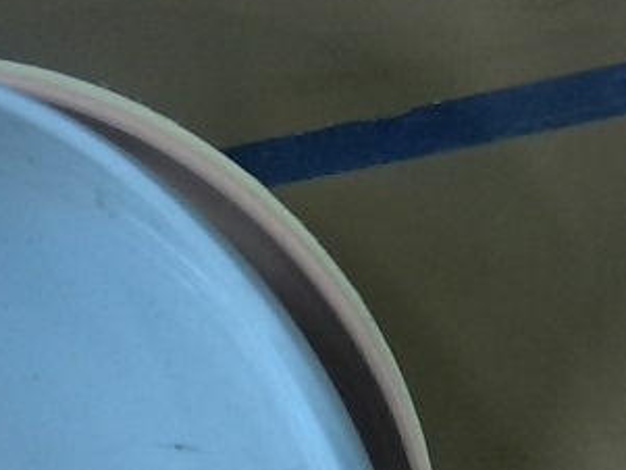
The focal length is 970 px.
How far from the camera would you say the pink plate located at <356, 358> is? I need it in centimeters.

18.7 cm

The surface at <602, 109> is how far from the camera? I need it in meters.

0.195 m

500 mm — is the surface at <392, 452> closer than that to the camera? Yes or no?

Yes

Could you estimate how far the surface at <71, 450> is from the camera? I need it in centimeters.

20.4 cm

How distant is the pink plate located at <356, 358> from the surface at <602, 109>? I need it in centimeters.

7.0 cm

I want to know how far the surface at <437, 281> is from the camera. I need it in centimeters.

20.6 cm

